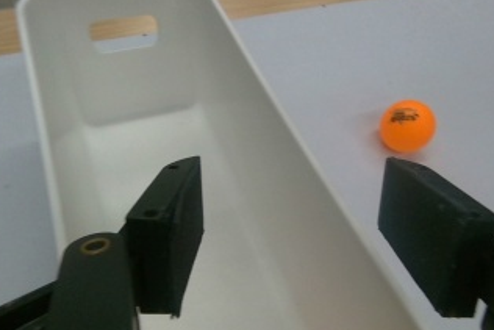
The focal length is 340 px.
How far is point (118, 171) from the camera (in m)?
0.230
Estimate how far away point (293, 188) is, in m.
0.160
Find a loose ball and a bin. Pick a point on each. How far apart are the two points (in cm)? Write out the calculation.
Loose ball: at (407, 125), depth ≈ 24.7 cm
Bin: at (121, 77), depth ≈ 23.1 cm
Difference across the image ≈ 20.4 cm
Depth difference = 24.7 − 23.1 = 1.6 cm
Straight-line distance = √(difference across the image² + depth difference²) = √(20.4² + 1.6²) = 20.5 cm
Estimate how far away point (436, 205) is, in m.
0.081
